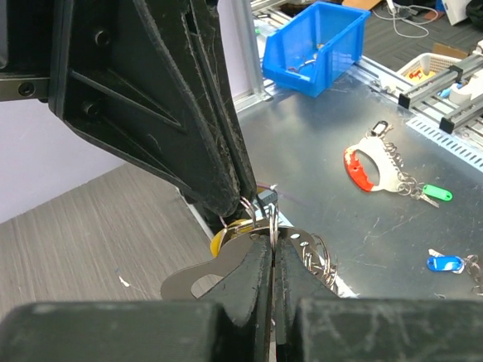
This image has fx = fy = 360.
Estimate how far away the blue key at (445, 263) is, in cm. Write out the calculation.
Real size: about 5.1 cm
Endpoints: (427, 263), (463, 263)
Size in the image = 463 - 427 = 36 px
Distance from the camera = focal length * real size / size in the image = 360 * 5.1 / 36 = 51.0 cm
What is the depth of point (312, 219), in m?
0.61
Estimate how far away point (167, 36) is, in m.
0.12
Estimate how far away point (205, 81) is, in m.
0.13
